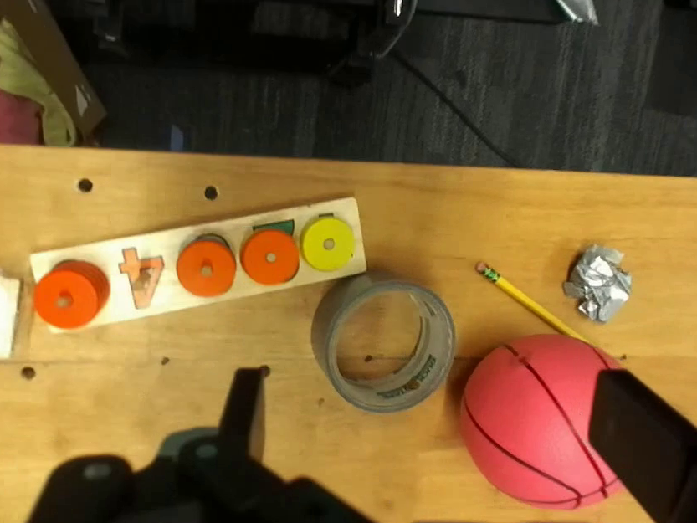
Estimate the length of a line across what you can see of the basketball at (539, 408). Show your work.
True size ≈ 11.0 cm
Edges: (538, 335), (542, 507)
Apparent size = √((542 - 538)² + (507 - 335)²) = 172 px
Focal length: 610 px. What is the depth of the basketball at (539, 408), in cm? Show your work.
Distance = focal length × true size / apparent size = 610 × 11.0 / 172 = 39.0 cm
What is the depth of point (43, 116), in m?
1.143
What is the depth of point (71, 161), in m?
0.391
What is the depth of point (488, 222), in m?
0.450
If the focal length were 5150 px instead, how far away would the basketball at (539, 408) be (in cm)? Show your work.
Distance = focal length × true size / apparent size = 5150 × 11.0 / 172 = 329.4 cm
